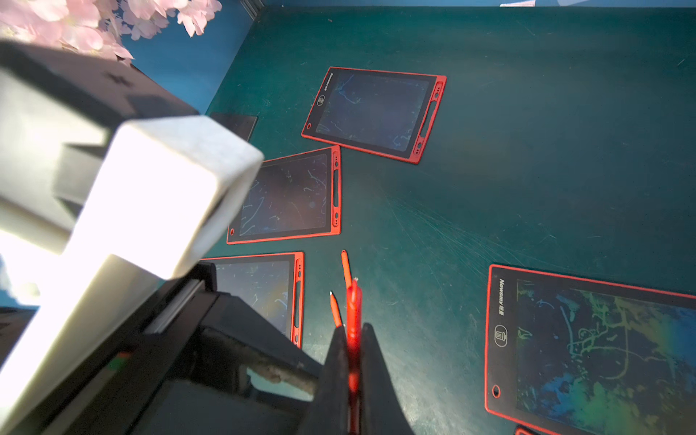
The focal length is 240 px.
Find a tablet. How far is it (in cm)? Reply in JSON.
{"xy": [373, 111], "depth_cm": 41.8}
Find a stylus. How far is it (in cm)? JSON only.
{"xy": [334, 302], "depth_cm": 35.0}
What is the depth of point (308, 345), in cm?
34.9
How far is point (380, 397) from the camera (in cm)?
6.3
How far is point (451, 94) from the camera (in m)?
0.380
